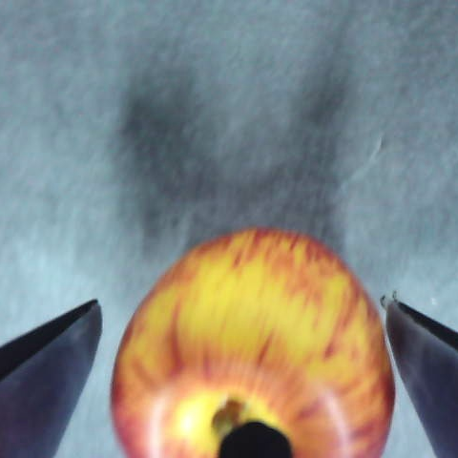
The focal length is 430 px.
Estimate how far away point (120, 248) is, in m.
0.154
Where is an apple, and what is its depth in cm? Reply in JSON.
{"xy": [251, 343], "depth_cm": 9.3}
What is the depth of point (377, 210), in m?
0.148
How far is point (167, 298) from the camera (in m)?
0.103
